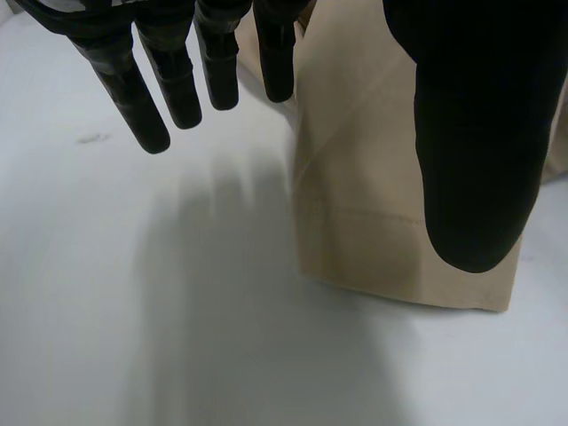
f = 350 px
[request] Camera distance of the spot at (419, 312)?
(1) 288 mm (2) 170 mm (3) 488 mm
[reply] 2
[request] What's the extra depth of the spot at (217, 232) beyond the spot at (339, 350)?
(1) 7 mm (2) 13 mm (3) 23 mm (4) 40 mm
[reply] 4
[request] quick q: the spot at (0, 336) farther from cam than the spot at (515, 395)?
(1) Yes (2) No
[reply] 1
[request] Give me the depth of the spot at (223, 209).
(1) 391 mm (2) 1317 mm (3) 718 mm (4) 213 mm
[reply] 4
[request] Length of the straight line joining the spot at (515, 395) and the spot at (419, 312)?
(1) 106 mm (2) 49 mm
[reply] 2
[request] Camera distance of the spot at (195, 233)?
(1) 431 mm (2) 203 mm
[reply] 2
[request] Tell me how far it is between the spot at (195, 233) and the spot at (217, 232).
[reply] 13 mm
